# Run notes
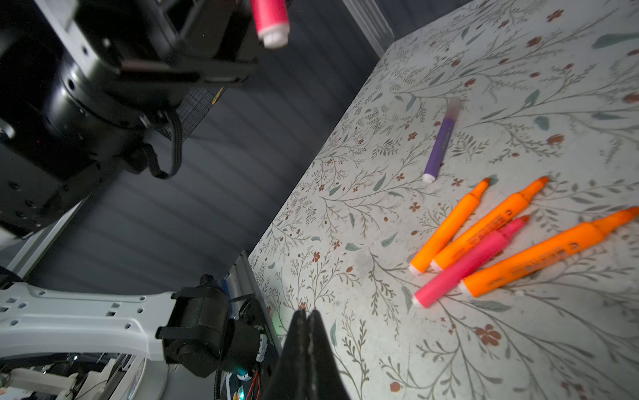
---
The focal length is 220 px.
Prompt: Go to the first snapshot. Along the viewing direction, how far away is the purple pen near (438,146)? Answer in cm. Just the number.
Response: 30.1

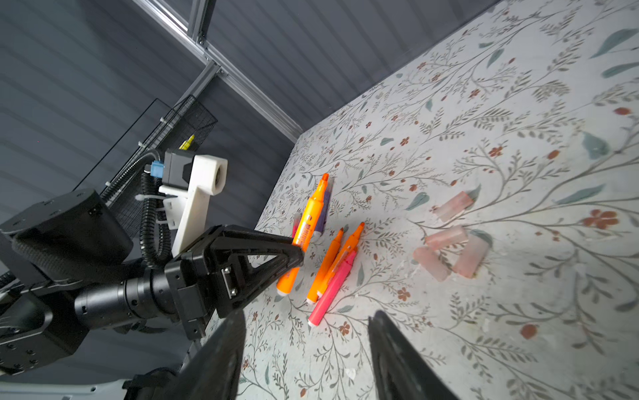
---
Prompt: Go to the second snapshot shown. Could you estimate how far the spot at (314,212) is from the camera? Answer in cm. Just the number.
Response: 20.7

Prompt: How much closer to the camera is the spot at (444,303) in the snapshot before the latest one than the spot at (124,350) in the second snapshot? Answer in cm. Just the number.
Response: 37.4

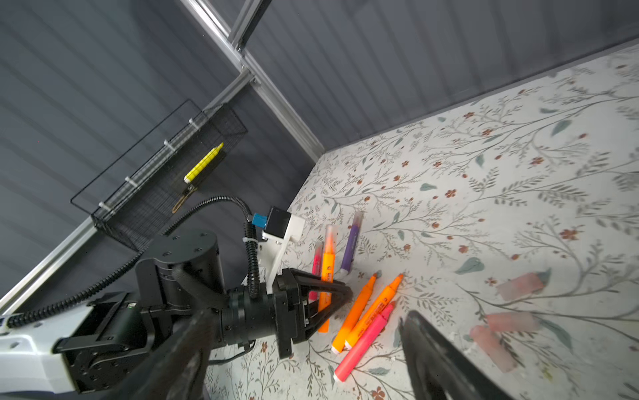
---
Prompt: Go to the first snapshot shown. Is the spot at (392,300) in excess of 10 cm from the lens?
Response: yes

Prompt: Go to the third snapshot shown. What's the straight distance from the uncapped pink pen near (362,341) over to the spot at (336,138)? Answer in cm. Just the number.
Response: 65.1

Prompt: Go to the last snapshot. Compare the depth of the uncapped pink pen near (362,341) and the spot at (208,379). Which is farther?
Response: spot at (208,379)

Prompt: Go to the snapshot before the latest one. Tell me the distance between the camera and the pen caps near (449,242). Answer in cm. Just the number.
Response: 22.9

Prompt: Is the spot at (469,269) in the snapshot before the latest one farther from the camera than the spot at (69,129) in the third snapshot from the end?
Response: yes

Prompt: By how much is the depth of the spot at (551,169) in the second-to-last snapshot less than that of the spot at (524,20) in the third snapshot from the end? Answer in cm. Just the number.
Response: 12.7

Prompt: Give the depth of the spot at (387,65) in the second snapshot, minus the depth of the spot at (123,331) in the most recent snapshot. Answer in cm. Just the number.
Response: 35.9

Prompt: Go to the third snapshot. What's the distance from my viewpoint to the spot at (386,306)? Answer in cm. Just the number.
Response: 30.8

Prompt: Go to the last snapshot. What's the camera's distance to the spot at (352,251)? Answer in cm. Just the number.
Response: 42.2

